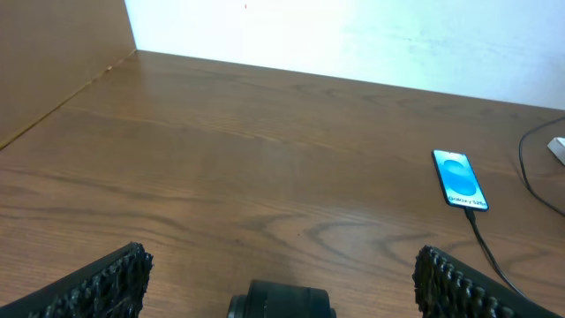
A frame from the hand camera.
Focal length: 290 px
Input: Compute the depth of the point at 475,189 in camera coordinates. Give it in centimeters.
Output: Roughly 55.5 centimetres.
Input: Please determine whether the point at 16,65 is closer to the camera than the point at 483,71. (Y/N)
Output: Y.
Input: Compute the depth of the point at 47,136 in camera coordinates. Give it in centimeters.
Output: Roughly 57.6 centimetres.
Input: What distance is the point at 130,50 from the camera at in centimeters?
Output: Roughly 86.2 centimetres.
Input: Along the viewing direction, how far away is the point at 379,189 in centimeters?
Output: Roughly 54.5 centimetres.
